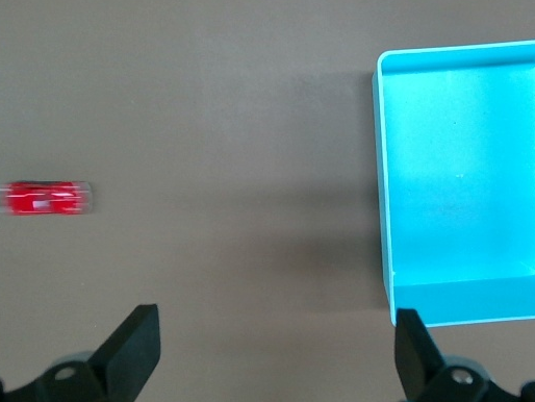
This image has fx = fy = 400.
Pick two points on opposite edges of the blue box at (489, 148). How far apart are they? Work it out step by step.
True span ~ 32.4 cm
Opposite edges: (484, 44), (499, 320)
Span in the image = sqrt((499 - 484)**2 + (320 - 44)**2) = 276 px
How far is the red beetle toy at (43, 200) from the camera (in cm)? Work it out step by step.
True span ~ 4.4 cm
Opposite edges: (43, 181), (43, 214)
Span in the image = 214 - 181 = 33 px
Depth = focal length * true span / span in the image = 400 * 4.4 / 33 = 53.3 cm
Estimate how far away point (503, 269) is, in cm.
56.5
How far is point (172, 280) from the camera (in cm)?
56.9
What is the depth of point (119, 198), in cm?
55.6
